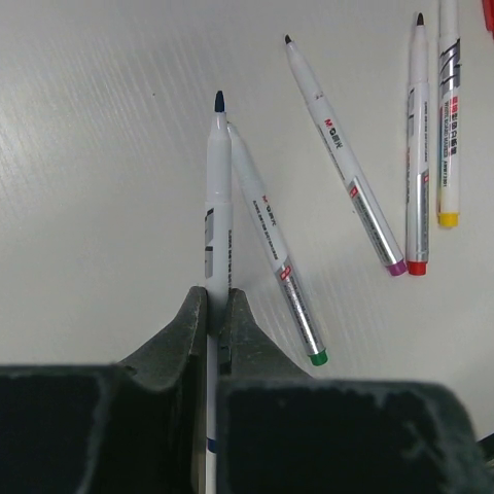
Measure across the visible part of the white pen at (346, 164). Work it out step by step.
Physical span ≈ 13.3 cm
Endpoints: (285, 37), (399, 274)
Span in pixels = √((399 − 285)² + (274 − 37)²) = 263 px
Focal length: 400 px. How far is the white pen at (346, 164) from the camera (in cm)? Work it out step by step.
Depth = focal length × physical span ÷ span in pixels = 400 × 13.3 ÷ 263 = 20.2 cm
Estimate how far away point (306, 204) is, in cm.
20.4
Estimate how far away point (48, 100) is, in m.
0.174
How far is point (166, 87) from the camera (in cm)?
18.4
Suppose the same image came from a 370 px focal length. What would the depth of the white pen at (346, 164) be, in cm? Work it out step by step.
Depth = focal length × physical span ÷ span in pixels = 370 × 13.3 ÷ 263 = 18.7 cm
